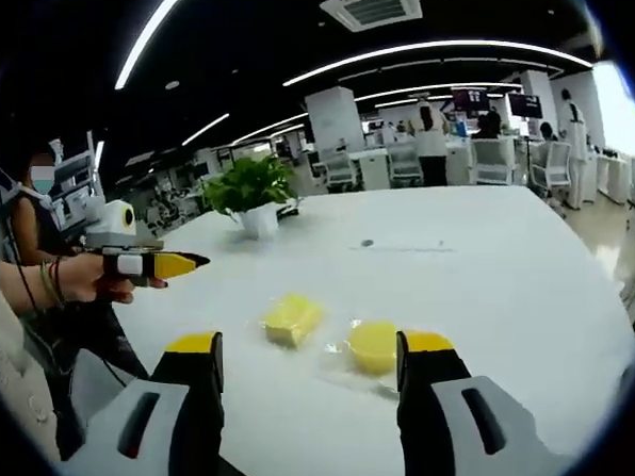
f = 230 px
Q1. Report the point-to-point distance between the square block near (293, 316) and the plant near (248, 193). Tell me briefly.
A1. Straight line: 513 millimetres.

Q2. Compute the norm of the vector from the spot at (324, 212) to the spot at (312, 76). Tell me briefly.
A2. About 4196 millimetres.

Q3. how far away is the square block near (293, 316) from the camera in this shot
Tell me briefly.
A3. 368 millimetres, roughly.

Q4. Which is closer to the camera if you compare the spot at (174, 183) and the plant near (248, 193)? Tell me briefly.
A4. I'd say the plant near (248, 193).

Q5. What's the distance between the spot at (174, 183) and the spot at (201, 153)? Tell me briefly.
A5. Roughly 1117 millimetres in a straight line.

